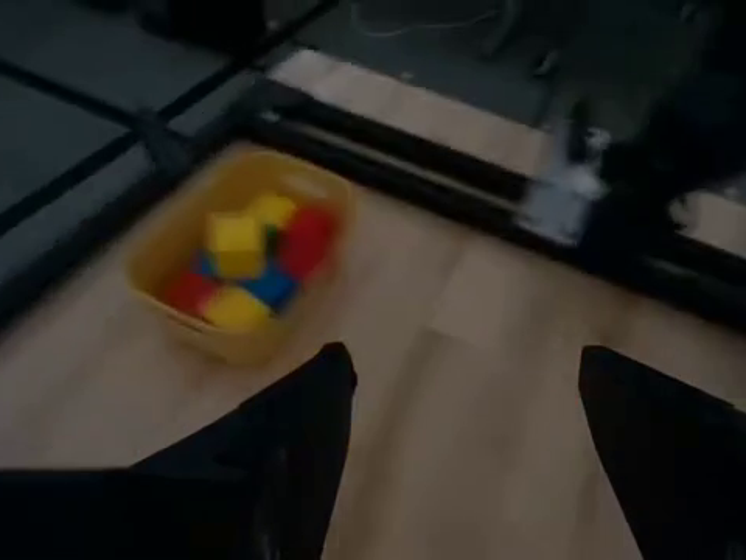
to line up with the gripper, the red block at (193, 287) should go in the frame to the right.
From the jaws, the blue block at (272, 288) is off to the left as seen in the photo.
